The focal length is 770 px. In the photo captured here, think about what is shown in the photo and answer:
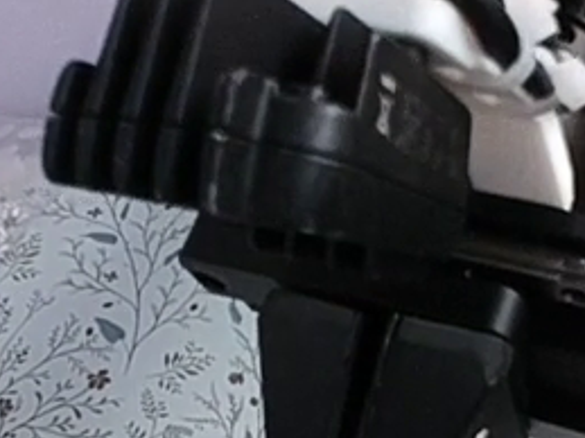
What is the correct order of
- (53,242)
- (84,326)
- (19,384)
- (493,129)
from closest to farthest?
1. (493,129)
2. (19,384)
3. (84,326)
4. (53,242)

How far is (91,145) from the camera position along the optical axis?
7.2 centimetres

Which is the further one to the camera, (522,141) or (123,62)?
(522,141)

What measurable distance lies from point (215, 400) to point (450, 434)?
0.448m

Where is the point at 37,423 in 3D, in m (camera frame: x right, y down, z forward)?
(-0.187, 0.144, 0.524)

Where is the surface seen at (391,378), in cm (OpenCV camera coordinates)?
(1.7, 2.7, 12.9)

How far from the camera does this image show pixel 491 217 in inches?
5.38

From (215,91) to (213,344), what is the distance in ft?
1.766

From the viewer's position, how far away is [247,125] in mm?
67

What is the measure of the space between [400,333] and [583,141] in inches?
2.48

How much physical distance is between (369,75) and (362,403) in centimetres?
7.8

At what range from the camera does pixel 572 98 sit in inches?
4.12

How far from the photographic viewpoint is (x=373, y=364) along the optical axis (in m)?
0.138

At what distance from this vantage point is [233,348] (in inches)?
23.30

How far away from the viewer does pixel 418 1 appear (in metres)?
0.081

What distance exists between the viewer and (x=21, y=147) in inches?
28.59

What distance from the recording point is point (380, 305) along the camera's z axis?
0.440 feet

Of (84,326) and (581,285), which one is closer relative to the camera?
(581,285)

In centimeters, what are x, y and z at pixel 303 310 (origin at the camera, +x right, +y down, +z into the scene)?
(0.2, 1.7, 14.0)

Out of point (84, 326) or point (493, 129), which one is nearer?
point (493, 129)

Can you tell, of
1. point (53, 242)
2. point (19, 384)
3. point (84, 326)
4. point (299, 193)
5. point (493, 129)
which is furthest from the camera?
point (53, 242)

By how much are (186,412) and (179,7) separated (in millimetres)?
503
